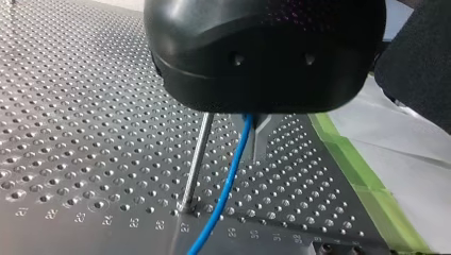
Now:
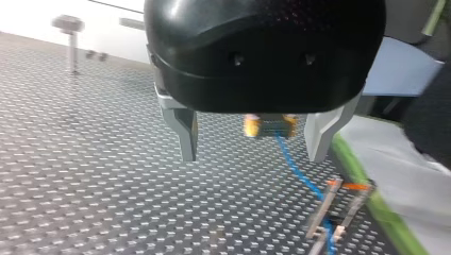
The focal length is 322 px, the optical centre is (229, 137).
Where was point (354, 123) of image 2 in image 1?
hidden
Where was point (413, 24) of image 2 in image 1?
out of view
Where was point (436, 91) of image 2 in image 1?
[408, 34]
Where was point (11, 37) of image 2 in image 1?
out of view
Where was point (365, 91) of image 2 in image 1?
hidden
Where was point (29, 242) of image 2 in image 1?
out of view
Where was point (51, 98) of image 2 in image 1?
out of view
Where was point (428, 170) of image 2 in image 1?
[394, 112]
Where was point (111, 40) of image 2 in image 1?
out of view
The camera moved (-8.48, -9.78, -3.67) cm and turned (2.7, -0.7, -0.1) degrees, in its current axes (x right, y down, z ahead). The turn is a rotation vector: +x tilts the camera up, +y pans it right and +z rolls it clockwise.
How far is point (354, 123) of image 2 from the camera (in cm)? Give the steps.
Same point in image 1: hidden, so can't triangulate
Estimated depth ≈ 85.3 cm
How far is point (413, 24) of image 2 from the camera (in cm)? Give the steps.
Same point in image 1: out of view, so can't triangulate
Estimated depth ≈ 117.9 cm
